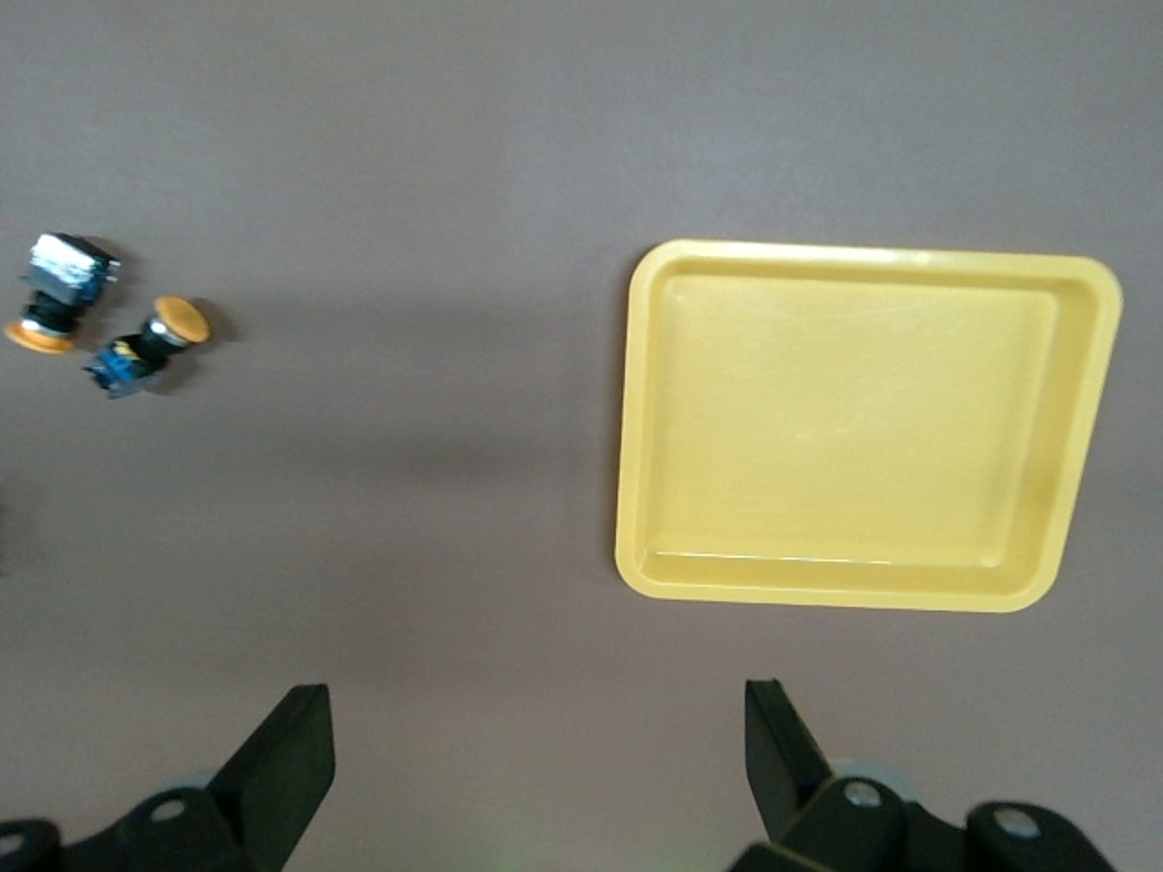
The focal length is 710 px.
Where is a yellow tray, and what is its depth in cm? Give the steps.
Position in the image: (858, 426)
Edges: (623, 417), (1090, 437)
Size in the image = sqrt((1090 - 623)**2 + (437 - 417)**2) = 467 px
True size ~ 33.6 cm
Depth = focal length * true size / size in the image = 710 * 33.6 / 467 = 51.1 cm
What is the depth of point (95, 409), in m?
0.535
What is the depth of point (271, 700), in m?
0.601
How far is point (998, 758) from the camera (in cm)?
60.0
